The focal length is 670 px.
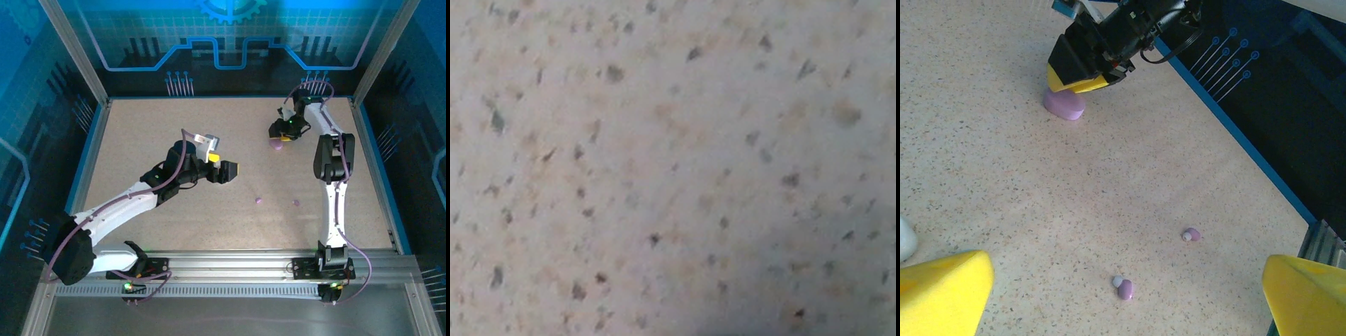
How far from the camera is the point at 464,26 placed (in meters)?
0.133

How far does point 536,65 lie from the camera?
0.126 m

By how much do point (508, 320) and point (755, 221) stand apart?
0.060m

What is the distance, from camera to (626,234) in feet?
0.399

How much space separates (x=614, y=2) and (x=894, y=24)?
47 mm

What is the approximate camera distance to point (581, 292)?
5.03 inches

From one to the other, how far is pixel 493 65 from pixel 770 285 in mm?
67

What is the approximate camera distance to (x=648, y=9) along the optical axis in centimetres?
11.4

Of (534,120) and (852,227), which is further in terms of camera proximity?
(534,120)

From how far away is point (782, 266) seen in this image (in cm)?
10.8

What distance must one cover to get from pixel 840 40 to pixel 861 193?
23 millimetres

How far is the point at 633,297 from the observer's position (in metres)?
0.123

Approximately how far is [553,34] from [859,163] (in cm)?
5.9

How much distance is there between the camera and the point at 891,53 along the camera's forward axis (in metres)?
0.097

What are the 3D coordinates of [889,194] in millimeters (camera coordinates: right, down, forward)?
(32, 4, 99)

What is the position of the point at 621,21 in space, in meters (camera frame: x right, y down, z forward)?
(-0.009, -0.024, 0.117)

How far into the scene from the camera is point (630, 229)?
121mm

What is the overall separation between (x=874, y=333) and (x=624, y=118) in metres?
0.055

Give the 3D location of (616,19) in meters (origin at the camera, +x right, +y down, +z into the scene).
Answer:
(-0.010, -0.025, 0.117)

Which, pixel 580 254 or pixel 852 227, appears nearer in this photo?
pixel 852 227
